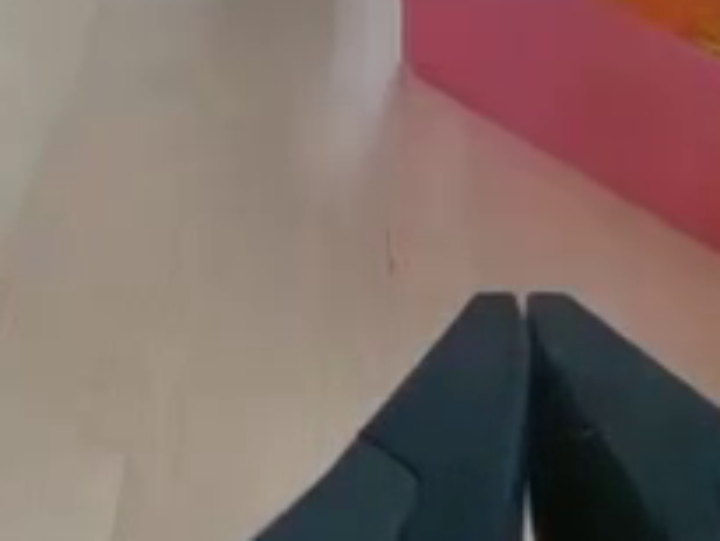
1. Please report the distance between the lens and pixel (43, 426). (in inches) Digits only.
11.5
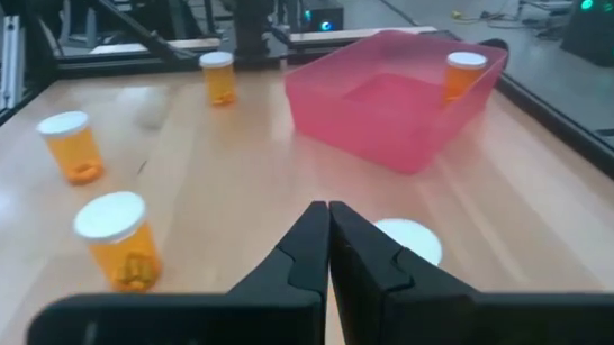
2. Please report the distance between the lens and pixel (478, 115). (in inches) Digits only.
19.5
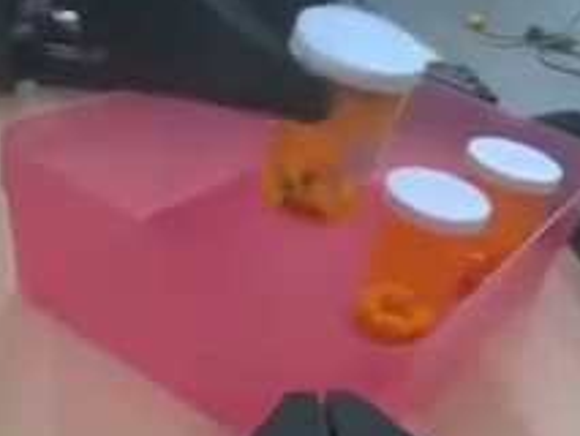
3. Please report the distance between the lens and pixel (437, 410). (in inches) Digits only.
14.3
